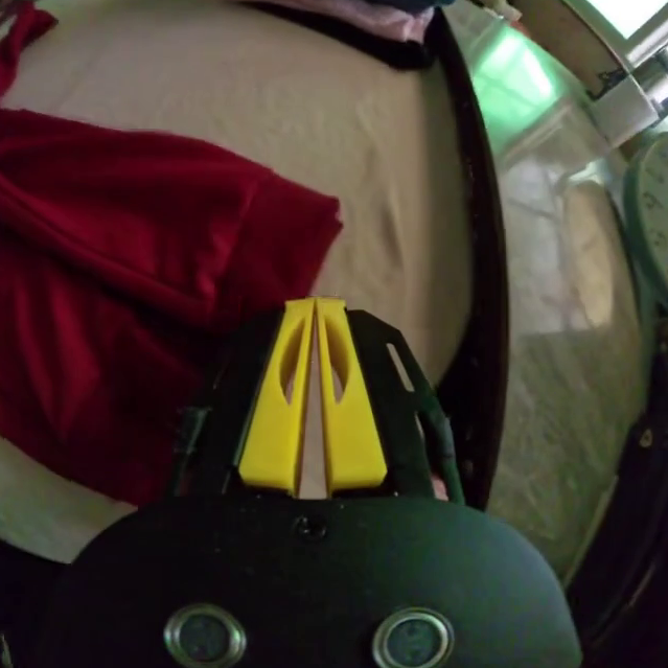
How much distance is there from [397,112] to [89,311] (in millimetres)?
326

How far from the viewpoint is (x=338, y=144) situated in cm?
22.3

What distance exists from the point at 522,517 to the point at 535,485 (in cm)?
2.9

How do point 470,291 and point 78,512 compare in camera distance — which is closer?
point 78,512

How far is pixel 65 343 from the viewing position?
13.3cm

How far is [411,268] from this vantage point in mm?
231

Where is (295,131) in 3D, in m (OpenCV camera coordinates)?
(-0.031, -0.174, 0.213)

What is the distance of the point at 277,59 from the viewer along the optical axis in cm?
21.5

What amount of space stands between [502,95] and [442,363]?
329mm

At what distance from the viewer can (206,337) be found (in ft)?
0.56

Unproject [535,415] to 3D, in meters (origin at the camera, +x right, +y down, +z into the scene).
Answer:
(0.161, 0.067, 0.201)

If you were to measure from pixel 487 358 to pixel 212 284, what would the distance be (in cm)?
20.6

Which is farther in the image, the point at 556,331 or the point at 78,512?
the point at 556,331

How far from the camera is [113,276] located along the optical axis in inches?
5.92

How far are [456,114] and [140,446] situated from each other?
428 mm

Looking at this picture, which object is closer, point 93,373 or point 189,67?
point 93,373

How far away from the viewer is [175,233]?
167 mm

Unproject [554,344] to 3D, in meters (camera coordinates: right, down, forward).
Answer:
(0.191, 0.013, 0.215)

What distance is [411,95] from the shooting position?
0.832 feet

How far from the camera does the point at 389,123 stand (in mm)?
240

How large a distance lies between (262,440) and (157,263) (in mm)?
153
